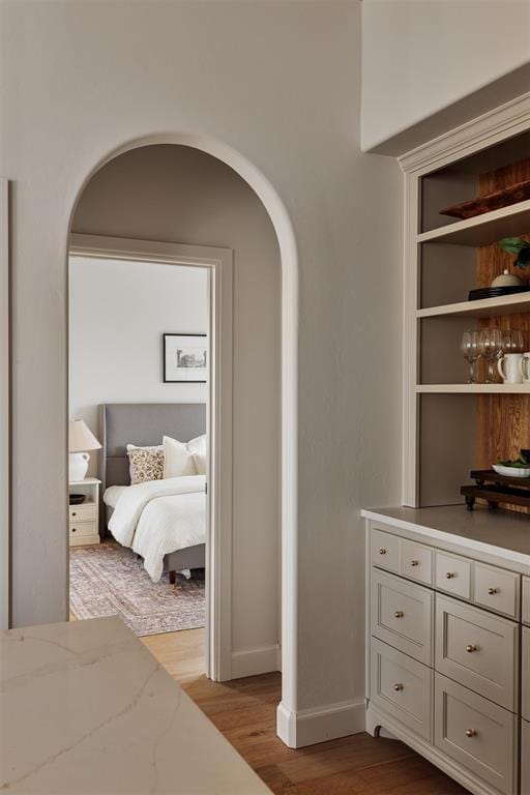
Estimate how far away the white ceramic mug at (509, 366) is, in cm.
265.8
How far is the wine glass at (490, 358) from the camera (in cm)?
274.2
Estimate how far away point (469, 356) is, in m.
2.793
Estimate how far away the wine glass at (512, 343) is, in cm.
271.7
